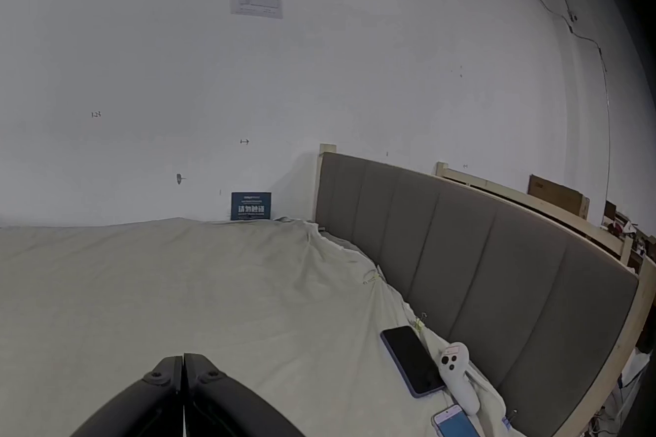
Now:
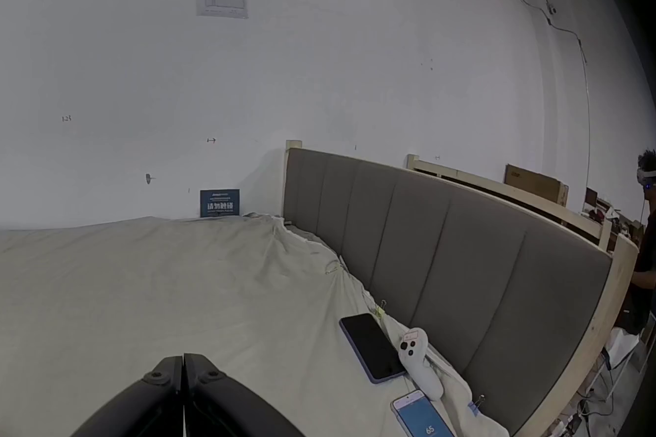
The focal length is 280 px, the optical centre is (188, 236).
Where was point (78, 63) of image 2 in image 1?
[108, 59]
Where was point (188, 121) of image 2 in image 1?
[220, 122]
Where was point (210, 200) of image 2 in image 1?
[242, 202]
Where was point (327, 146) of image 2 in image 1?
[359, 151]
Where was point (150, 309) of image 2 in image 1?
[187, 317]
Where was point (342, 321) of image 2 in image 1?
[383, 334]
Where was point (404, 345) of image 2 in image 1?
[445, 360]
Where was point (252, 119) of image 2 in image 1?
[285, 121]
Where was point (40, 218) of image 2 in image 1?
[65, 216]
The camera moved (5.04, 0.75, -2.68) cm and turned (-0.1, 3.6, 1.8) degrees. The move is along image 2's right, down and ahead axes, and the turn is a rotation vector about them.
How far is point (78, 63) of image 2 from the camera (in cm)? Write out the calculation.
Same point in image 1: (108, 59)
Lens distortion: too large to triangulate
Depth: about 96.8 cm
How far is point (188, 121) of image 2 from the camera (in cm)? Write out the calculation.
Same point in image 1: (220, 122)
Lens distortion: too large to triangulate
Depth: about 110.4 cm
